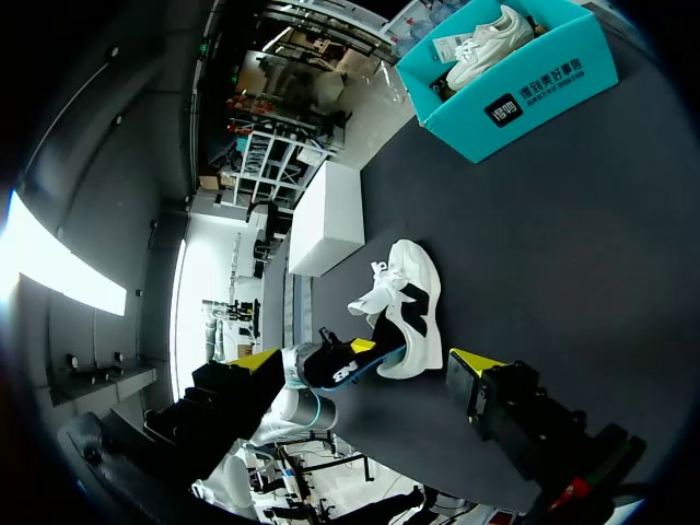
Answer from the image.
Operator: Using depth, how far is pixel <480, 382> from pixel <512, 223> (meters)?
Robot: 0.340
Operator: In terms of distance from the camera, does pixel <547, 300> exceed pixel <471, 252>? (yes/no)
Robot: no
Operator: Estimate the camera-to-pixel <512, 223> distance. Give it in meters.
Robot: 0.321
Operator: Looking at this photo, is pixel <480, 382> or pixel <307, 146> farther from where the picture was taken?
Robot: pixel <307, 146>
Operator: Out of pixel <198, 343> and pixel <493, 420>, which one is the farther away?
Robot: pixel <198, 343>
